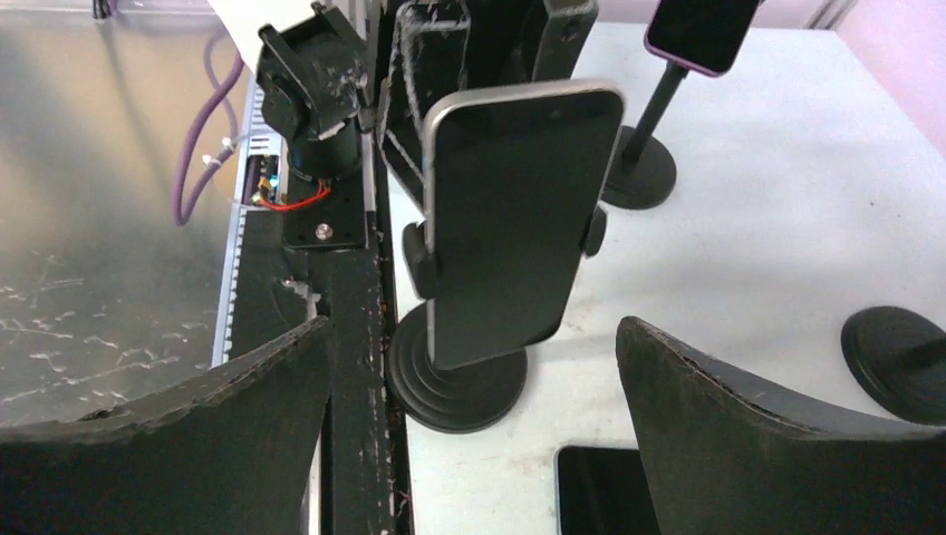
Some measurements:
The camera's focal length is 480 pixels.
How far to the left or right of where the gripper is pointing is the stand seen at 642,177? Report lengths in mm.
The lateral offset of the stand seen at 642,177 from the gripper fingertips is 175 mm to the right.

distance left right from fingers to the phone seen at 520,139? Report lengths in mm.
The left/right gap between the gripper fingers and the phone seen at 520,139 measures 15 mm to the right.

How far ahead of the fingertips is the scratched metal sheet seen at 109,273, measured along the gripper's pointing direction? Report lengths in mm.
Along the gripper's pointing direction, the scratched metal sheet seen at 109,273 lies ahead of the fingertips by 162 mm.

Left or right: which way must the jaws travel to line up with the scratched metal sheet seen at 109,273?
The lateral correction needed for the scratched metal sheet seen at 109,273 is to the left.

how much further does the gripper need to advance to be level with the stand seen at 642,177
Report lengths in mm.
To be level with the stand seen at 642,177, the gripper must still advance 314 mm.

